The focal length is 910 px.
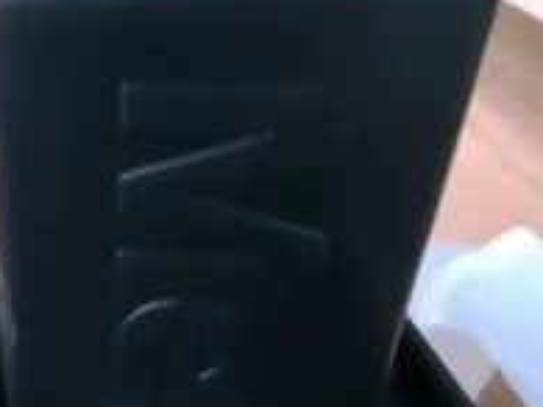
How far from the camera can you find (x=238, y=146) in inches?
2.58

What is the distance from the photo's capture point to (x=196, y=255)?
0.231ft

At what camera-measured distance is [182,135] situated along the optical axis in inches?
2.53

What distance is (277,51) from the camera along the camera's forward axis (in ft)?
0.203

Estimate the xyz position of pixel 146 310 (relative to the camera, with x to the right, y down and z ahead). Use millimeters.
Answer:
(-10, 9, 73)

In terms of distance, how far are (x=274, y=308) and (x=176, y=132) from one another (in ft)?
0.061

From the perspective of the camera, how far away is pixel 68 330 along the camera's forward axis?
73 millimetres

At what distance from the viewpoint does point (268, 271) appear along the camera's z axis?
0.073m

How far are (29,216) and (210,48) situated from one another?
1.8 centimetres

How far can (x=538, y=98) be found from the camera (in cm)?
48.6

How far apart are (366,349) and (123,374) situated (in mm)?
21

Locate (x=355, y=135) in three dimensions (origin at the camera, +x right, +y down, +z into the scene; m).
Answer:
(0.005, -0.005, 0.067)

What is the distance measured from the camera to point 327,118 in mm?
66

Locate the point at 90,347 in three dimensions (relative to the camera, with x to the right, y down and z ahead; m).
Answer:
(-0.015, 0.012, 0.074)

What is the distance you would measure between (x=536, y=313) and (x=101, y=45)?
211 millimetres

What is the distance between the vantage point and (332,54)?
0.063 m
